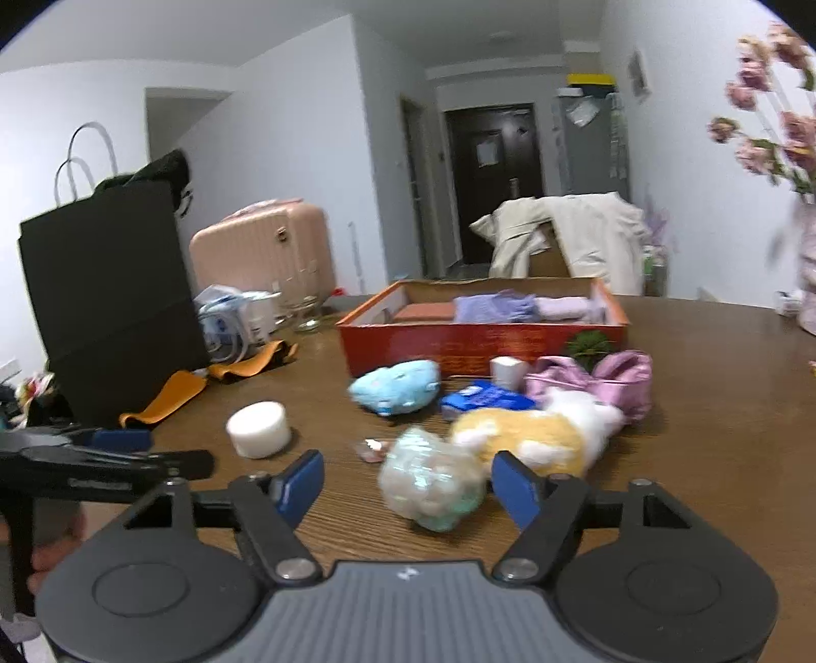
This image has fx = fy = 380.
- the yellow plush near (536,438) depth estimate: 22.7 cm
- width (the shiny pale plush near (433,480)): 6.7 cm
